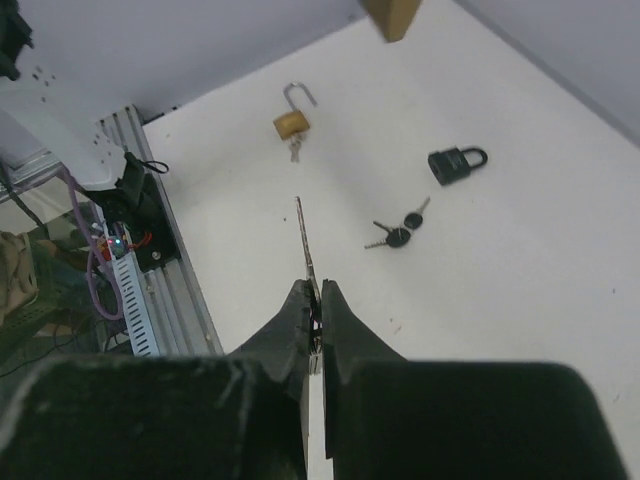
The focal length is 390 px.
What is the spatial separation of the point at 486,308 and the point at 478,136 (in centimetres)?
29.9

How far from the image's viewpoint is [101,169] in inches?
20.41

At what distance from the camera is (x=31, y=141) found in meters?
0.802

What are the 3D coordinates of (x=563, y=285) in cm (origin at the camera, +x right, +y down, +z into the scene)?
(32.8, 5.8, 52.3)

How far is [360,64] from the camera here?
0.774m

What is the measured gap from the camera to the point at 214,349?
566 mm

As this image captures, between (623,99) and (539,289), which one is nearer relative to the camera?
(539,289)

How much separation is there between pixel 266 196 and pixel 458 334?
14.74 inches

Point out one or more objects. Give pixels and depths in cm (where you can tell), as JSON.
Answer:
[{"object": "thin blade", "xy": [303, 235]}, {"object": "brass padlock", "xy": [291, 125], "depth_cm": 70.9}]

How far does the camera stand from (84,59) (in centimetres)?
72.8

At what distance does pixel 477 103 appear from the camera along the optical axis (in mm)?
682

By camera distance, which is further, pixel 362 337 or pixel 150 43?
pixel 150 43

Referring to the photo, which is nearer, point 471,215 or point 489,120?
point 471,215

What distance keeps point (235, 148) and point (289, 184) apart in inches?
5.62

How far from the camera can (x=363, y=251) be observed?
59.3 cm

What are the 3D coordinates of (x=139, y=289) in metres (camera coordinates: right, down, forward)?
(-0.298, 0.076, 0.633)

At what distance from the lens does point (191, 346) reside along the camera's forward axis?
1.886 feet

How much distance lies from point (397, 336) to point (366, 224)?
7.09 inches
